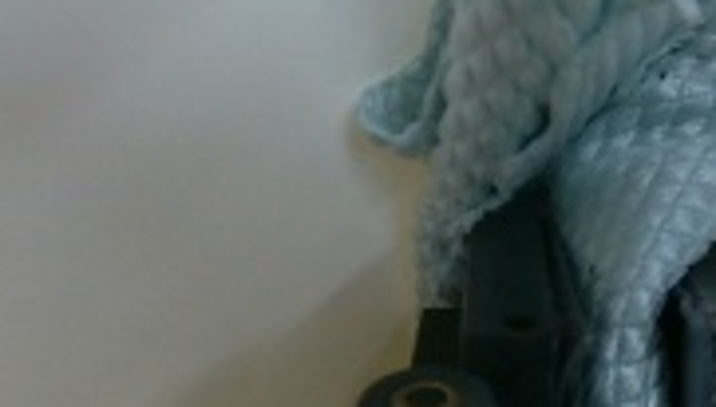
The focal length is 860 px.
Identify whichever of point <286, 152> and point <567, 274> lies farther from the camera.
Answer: point <286, 152>
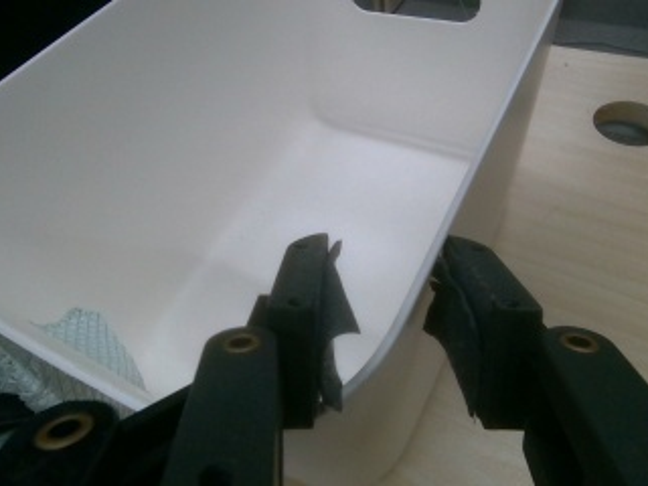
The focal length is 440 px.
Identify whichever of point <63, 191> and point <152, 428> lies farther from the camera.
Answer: point <63, 191>
